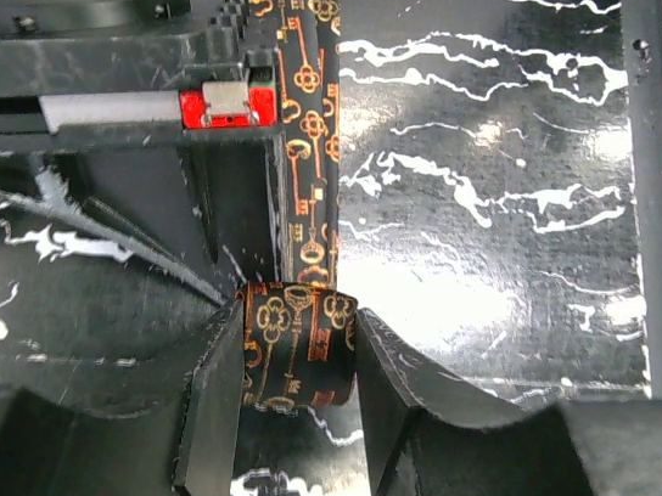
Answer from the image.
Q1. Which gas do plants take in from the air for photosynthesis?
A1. Carbon dioxide

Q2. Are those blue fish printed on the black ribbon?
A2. No, the ribbon is printed with orange and gold keys.

Q3. Could you estimate how far the spot at (x=297, y=348) is from the camera?
A3. roughly 5.5 in

Q4. In this picture, how far from the camera is the spot at (x=271, y=286)?
A4. roughly 5.8 in

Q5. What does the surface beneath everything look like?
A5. It is a shiny black surface with white marble-like veins.

Q6. i need the depth for the spot at (x=606, y=90)
A6. roughly 8.8 in

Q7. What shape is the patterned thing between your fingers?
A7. It looks like a short cylinder or roll, roughly rectangular from this view.

